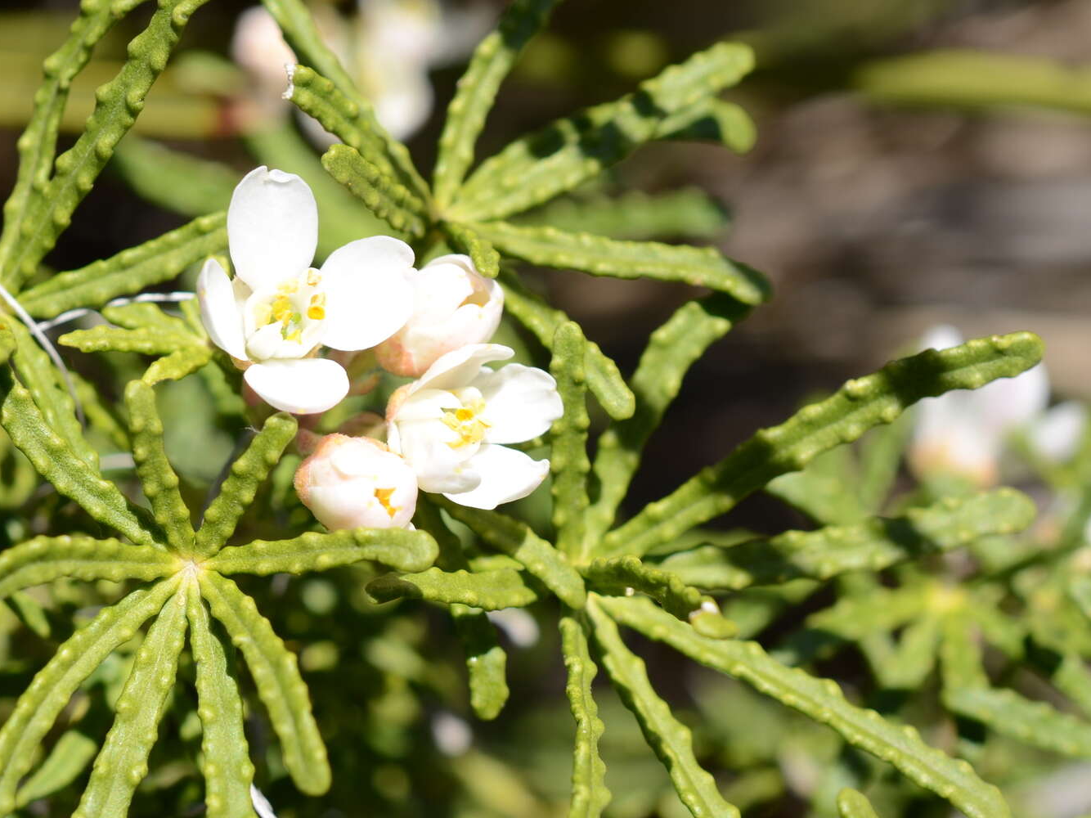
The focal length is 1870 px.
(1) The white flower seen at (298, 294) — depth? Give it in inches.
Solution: Roughly 6in.
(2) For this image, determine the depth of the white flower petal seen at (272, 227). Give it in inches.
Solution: 6in or so.
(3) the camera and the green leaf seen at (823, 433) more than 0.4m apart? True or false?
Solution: false
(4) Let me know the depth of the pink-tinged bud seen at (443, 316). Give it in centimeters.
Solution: Somewhere near 15cm.
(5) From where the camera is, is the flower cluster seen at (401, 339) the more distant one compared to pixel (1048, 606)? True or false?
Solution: false
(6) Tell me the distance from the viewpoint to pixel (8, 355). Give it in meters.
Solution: It's roughly 0.15m from the lens.
